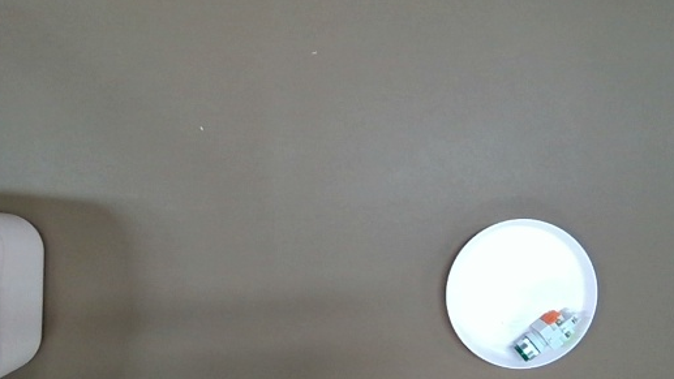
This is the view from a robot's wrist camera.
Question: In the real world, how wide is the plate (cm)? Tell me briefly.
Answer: roughly 18.5 cm

